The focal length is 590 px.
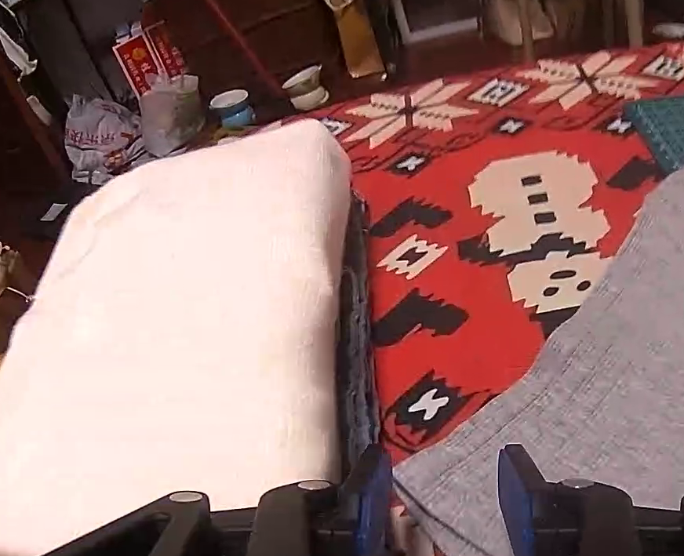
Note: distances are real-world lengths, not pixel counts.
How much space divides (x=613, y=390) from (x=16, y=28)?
6.631 ft

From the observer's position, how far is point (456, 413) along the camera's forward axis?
0.212 metres

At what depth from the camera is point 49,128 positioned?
1790mm

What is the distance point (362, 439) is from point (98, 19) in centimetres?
230.4

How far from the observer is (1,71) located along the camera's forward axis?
1.585 metres

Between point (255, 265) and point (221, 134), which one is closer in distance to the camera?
point (255, 265)

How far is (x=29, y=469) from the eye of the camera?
157 mm

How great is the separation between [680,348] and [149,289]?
0.196 meters

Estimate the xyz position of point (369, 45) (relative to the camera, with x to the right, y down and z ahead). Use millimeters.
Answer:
(61, -701, 1663)

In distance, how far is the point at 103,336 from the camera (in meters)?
0.193

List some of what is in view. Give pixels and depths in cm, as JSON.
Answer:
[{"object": "folded cream garment", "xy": [172, 326], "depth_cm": 18.6}]

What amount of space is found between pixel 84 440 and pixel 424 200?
0.220m

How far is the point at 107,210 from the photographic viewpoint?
256 mm

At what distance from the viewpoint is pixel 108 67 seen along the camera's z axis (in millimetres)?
2032

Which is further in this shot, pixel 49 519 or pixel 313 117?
pixel 313 117

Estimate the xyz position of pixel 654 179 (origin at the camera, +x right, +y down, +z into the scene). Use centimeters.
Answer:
(16.1, -5.4, 27.1)

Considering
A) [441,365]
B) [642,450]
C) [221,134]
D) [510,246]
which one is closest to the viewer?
[642,450]

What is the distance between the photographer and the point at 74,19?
198.3 centimetres
